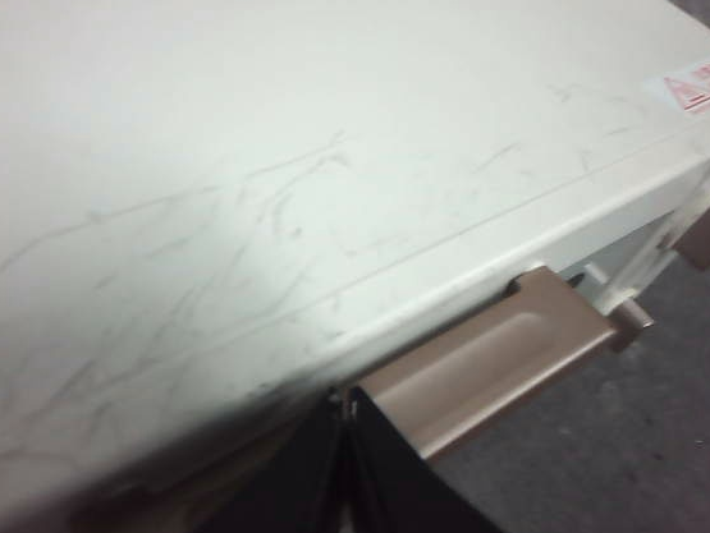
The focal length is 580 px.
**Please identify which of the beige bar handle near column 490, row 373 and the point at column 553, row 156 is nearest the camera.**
the beige bar handle near column 490, row 373

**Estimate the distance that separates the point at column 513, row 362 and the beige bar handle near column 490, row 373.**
~0.7 cm

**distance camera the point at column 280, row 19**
~19.8 cm

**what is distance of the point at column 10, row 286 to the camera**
~12.3 cm

